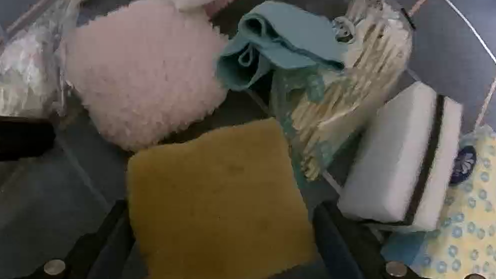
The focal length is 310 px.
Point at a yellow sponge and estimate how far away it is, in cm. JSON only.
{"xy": [220, 210], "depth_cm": 10.4}
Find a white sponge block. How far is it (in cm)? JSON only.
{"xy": [405, 165], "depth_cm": 9.9}
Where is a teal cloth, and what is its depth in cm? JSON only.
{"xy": [270, 45], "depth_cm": 11.1}
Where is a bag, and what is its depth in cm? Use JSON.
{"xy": [19, 80], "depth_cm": 12.4}
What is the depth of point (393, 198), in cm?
9.7
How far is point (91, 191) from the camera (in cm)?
14.2
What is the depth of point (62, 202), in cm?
14.0
